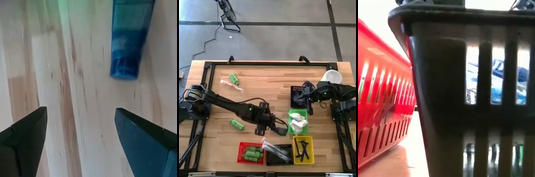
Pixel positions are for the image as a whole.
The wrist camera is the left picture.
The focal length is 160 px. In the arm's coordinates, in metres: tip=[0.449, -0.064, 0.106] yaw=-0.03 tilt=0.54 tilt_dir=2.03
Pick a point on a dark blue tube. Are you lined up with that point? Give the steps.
Dark blue tube: pixel (128, 40)
Going straight down, the gripper lands at: (94, 114)
Offset right in the image ~ 0.038 m
Offset up in the image ~ 0.073 m
Image right, in the arm's axes = (cos(yaw), sin(yaw)) = (cos(-0.03), sin(-0.03)) = (1.000, -0.030)
Image up, in the arm's axes = (-sin(yaw), cos(yaw)) = (0.030, 1.000)
Move = offset right * image right + offset up * image up = 0.038 * (1.000, -0.030) + 0.073 * (0.030, 1.000) = (0.040, 0.072) m
Goal = tip + move = (0.449, -0.064) + (0.040, 0.072) = (0.489, 0.008) m
Length of the move = sqrt(0.040**2 + 0.072**2) = 0.082 m
Lined up (within 0.02 m)? 0.082 >= 0.02, so no
